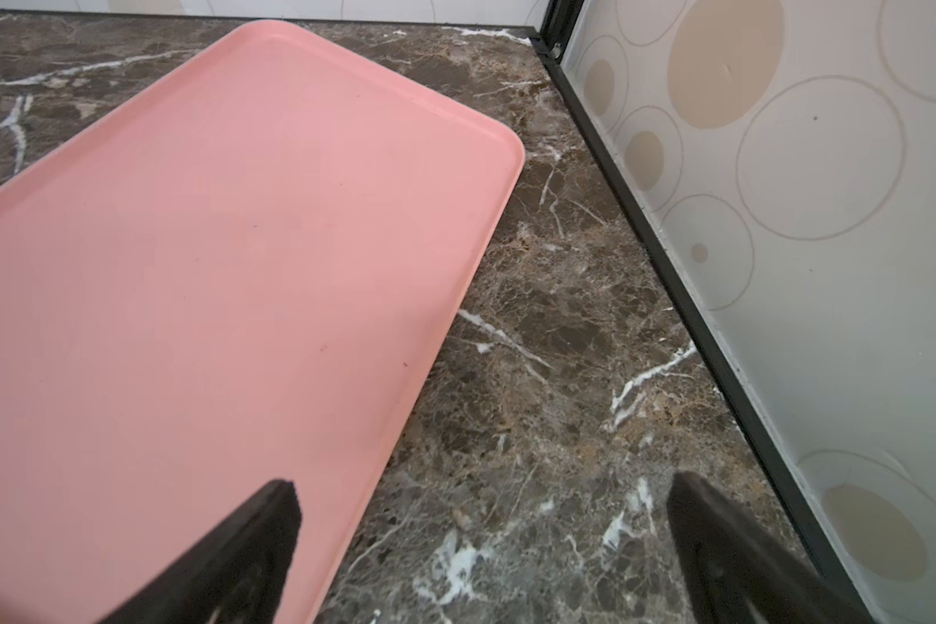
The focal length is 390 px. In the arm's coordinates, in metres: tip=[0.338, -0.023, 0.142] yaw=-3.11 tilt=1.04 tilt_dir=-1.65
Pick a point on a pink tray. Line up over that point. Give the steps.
Pink tray: pixel (203, 263)
Spot straight below the gripper: (435, 516)
Offset right in the image ~ -0.151 m
Offset up in the image ~ 0.127 m
Image right, in the arm's axes = (cos(yaw), sin(yaw)) = (cos(-3.11), sin(-3.11)) = (-1.000, -0.032)
Image up, in the arm's axes = (-sin(yaw), cos(yaw)) = (0.032, -1.000)
Move = offset right * image right + offset up * image up = -0.151 * (-1.000, -0.032) + 0.127 * (0.032, -1.000) = (0.155, -0.122) m
Target = tip + move = (0.338, -0.023) + (0.155, -0.122) = (0.493, -0.145) m
Length of the move = sqrt(0.155**2 + (-0.122)**2) = 0.197 m
Lined up before moving (within 0.02 m)? 0.197 >= 0.02, so no
